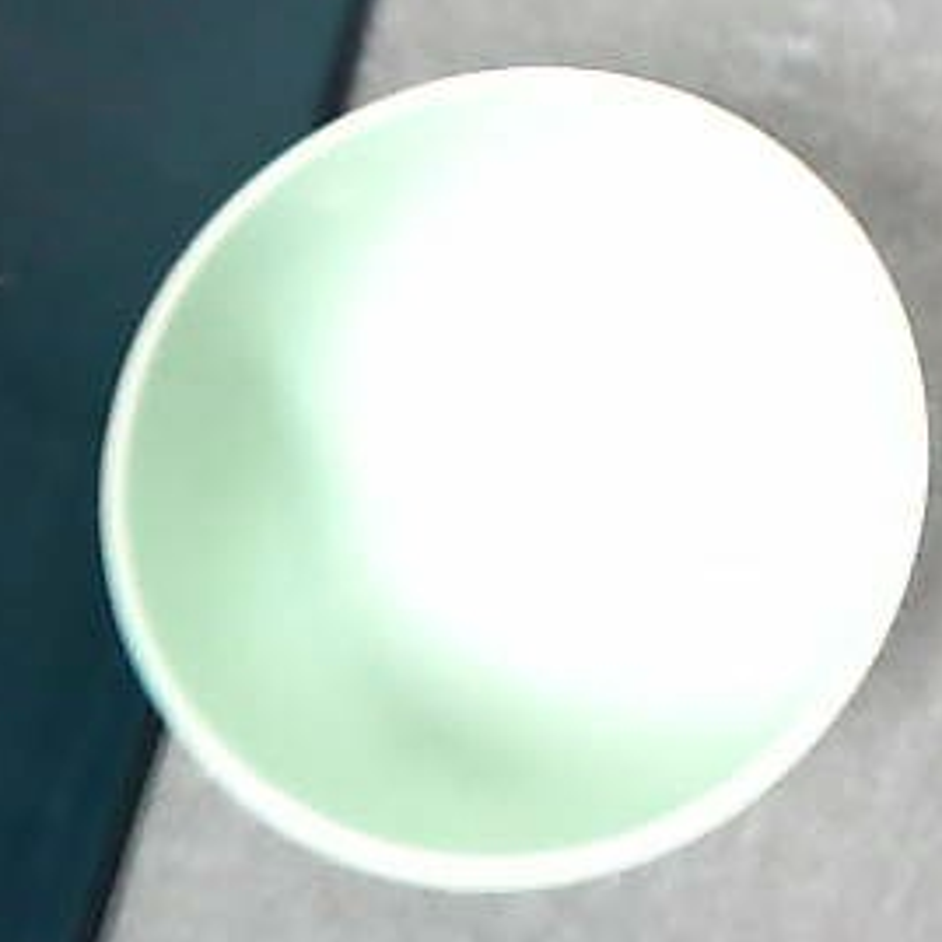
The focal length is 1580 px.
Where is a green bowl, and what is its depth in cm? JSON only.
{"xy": [520, 439], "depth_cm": 31.8}
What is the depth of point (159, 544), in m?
0.28
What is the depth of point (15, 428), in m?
0.33
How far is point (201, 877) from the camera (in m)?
0.31
